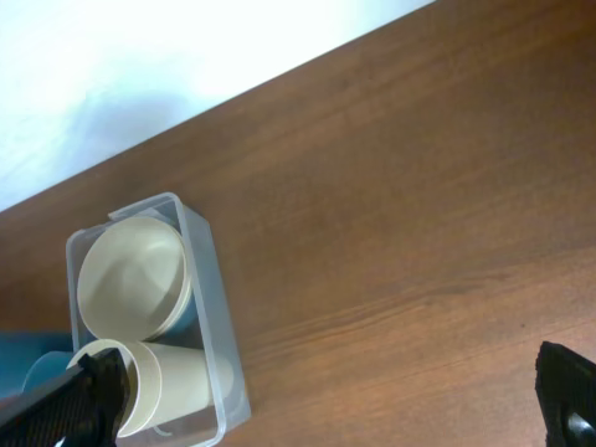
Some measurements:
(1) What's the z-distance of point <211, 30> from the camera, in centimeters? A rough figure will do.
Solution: 56 cm.
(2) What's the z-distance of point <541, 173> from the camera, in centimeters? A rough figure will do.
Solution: 49 cm.
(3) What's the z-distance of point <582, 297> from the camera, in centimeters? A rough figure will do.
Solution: 44 cm.
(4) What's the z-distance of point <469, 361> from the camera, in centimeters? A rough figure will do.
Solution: 46 cm.
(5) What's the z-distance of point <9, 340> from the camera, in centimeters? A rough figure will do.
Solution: 51 cm.
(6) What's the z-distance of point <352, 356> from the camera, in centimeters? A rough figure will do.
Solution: 51 cm.
